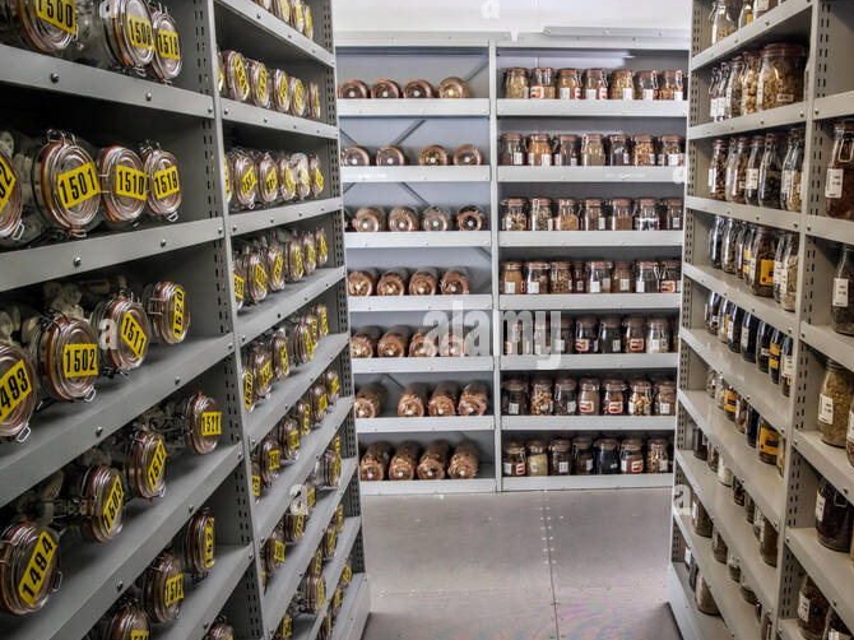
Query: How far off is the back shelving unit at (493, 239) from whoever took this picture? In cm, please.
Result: 377.6 cm from the camera.
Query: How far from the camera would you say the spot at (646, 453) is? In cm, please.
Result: Roughly 403.2 cm.
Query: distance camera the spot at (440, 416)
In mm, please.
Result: Roughly 3964 mm.
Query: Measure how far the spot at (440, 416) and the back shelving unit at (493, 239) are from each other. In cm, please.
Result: Around 76.0 cm, point to point.
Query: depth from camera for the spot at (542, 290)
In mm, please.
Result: Roughly 3880 mm from the viewpoint.
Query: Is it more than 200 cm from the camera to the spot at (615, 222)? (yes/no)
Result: yes
